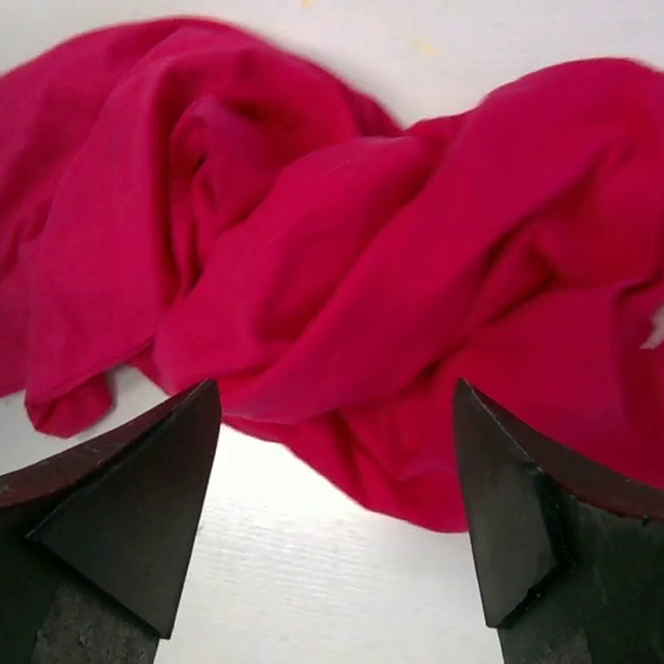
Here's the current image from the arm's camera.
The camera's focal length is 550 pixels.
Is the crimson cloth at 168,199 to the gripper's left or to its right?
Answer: Left!
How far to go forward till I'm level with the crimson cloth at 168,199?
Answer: Close to 12.7 cm.
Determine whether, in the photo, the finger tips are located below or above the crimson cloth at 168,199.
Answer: In the photo, the finger tips are below the crimson cloth at 168,199.
